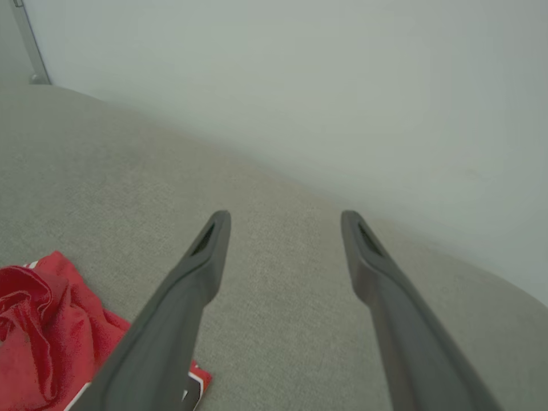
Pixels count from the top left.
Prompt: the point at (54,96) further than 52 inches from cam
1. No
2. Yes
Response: 1

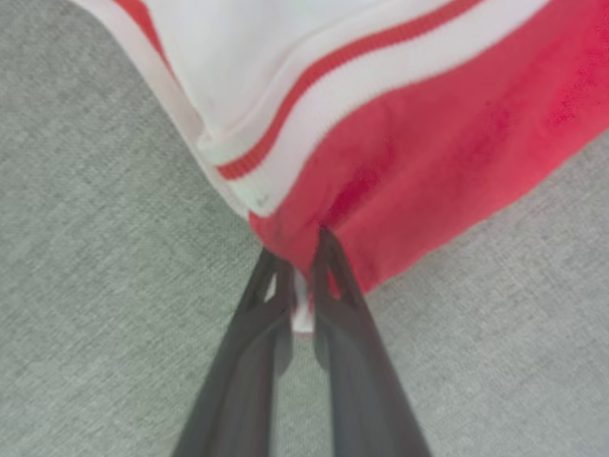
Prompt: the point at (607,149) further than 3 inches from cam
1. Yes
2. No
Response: 1

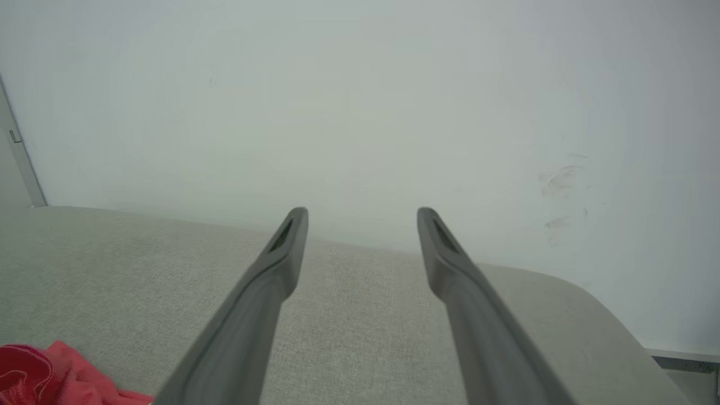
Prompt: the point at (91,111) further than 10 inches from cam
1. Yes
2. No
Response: 1

